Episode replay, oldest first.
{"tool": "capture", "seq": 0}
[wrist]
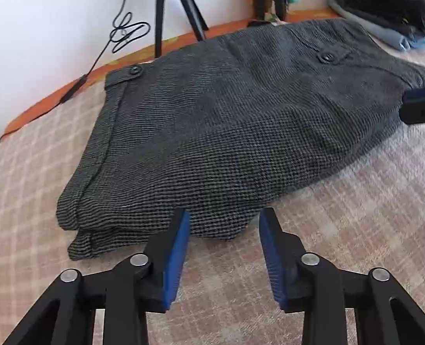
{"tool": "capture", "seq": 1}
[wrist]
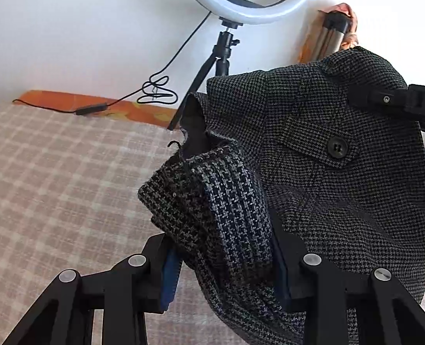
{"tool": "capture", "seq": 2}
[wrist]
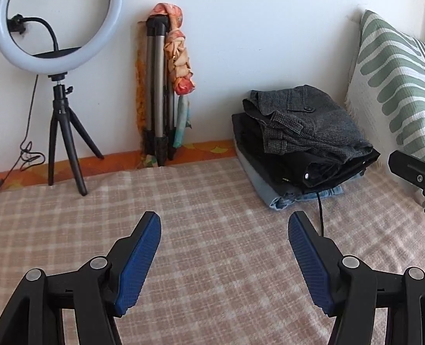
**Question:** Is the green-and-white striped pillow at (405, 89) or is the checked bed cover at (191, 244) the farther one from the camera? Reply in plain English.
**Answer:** Looks like the green-and-white striped pillow.

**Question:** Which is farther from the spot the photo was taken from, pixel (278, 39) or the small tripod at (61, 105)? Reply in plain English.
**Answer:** The more distant is pixel (278, 39).

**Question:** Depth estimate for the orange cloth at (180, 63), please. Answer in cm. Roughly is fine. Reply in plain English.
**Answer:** That's 40 centimeters.

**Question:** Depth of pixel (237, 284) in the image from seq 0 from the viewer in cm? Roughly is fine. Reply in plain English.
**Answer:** Somewhere near 16 centimeters.

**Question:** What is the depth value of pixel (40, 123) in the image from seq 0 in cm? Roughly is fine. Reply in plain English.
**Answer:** Maybe 35 centimeters.

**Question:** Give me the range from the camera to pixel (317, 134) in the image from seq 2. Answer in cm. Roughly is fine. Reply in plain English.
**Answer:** Pixel (317, 134) in the image from seq 2 sits about 38 centimeters away.

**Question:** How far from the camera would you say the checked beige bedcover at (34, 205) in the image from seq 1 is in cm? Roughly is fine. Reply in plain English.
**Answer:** Close to 25 centimeters.

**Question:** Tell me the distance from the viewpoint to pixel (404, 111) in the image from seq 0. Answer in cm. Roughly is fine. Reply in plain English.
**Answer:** The camera is 13 centimeters from pixel (404, 111) in the image from seq 0.

